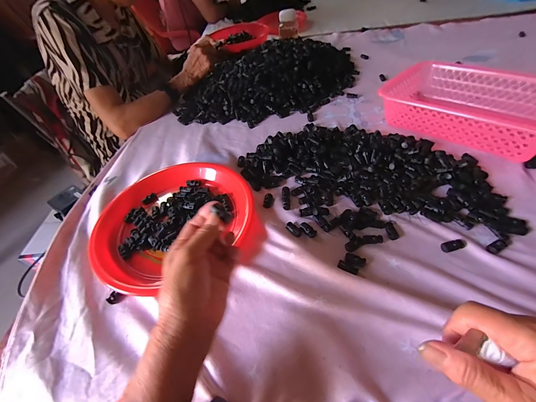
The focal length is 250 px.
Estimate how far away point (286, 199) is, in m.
0.44
